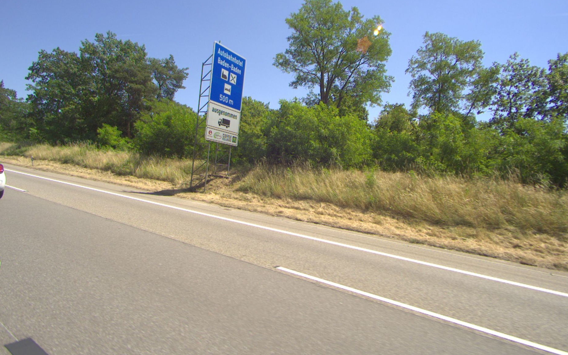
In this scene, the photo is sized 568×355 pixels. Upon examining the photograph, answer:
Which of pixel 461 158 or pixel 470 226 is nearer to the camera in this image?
pixel 470 226

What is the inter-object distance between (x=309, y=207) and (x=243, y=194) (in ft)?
15.4

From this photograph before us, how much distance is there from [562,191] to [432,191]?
4973 mm

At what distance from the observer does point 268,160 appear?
2114 cm

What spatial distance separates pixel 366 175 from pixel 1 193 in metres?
13.9

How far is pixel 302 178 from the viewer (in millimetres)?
17717

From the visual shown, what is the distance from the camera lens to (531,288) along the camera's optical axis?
22.5 ft

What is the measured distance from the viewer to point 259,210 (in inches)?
605

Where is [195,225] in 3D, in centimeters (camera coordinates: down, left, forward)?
(139, 266, 900)

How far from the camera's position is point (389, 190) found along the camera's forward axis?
14513 mm

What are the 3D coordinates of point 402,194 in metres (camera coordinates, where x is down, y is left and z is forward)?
(0.79, -5.52, 14.09)

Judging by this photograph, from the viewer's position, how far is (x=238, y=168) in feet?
71.8

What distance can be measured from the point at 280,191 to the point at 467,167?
9.82m

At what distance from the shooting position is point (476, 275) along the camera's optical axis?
743cm

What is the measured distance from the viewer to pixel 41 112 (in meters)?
55.2

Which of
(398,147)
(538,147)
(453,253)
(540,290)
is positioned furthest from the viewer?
(398,147)

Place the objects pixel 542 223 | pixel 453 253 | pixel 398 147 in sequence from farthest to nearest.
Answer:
pixel 398 147 > pixel 542 223 > pixel 453 253

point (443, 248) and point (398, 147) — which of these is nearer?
point (443, 248)

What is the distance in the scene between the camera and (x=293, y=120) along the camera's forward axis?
1941cm

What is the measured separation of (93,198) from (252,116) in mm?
39355

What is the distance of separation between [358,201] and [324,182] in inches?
107

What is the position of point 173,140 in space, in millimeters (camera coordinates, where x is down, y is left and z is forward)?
(-3050, 9426, 25811)

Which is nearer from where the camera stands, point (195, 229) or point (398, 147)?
point (195, 229)
